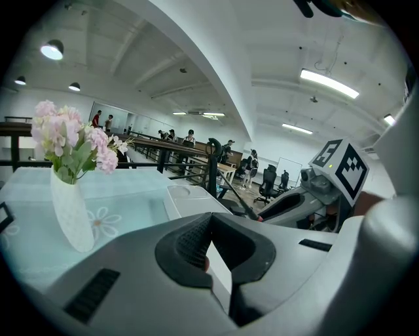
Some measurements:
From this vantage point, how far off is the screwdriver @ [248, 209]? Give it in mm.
~154 millimetres.

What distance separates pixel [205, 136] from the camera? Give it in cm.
~540.7 centimetres.

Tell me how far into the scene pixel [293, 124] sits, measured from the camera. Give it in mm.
~3517 millimetres.

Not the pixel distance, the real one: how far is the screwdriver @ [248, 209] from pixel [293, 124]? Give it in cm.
~541.4 centimetres.

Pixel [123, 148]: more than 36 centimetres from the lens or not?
No.

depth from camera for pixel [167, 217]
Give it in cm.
~34.0 centimetres.

